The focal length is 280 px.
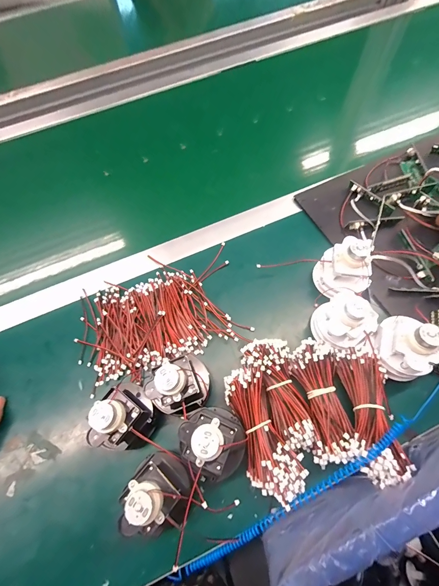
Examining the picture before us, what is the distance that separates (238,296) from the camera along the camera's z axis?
0.421 m

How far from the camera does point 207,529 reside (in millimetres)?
299

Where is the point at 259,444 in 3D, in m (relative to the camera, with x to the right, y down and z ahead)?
(0.043, 0.162, 0.300)

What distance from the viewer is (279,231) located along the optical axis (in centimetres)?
45.7

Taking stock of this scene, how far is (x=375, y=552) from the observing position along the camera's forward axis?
191 mm

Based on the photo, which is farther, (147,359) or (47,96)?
(47,96)

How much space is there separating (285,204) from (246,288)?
0.167m

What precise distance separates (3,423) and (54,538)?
14.8 cm

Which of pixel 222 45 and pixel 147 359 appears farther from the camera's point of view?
pixel 222 45

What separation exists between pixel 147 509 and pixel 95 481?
0.128 metres

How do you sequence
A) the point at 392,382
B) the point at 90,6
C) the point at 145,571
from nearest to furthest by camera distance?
the point at 145,571 → the point at 392,382 → the point at 90,6

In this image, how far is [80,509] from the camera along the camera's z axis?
0.318 metres

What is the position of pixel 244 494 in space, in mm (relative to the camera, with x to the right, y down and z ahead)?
(28, 223, 311)

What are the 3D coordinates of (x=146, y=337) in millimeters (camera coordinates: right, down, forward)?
(-100, 60, 382)

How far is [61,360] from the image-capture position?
38.8cm

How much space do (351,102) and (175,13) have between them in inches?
29.54

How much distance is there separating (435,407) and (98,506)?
1.363 ft

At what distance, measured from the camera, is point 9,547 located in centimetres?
30.4

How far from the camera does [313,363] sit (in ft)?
1.072

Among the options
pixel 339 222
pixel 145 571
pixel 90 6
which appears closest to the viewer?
pixel 145 571

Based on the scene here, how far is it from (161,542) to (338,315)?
314 millimetres

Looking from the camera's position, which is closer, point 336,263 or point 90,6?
point 336,263

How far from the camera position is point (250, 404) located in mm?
313
